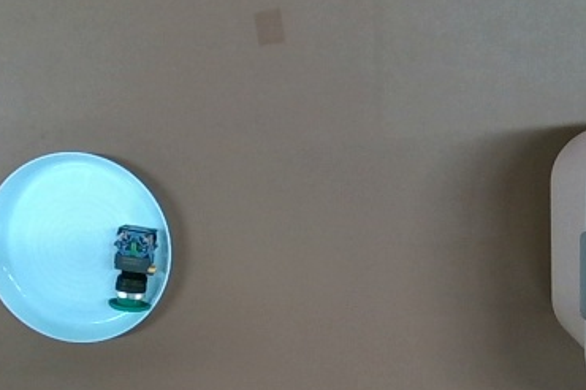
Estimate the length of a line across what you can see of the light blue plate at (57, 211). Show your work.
Actual size ~ 18.4 cm
Edge pixels: (77, 152), (77, 341)
Apparent size = 341 - 152 = 189 px
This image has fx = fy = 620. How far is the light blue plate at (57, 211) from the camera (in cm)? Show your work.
Depth = focal length * actual size / apparent size = 620 * 18.4 / 189 = 60.4 cm
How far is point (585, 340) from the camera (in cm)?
44.6
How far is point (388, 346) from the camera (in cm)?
59.6
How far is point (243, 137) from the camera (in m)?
0.57
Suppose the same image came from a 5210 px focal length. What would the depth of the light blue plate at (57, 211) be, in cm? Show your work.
Depth = focal length * actual size / apparent size = 5210 * 18.4 / 189 = 507.2 cm
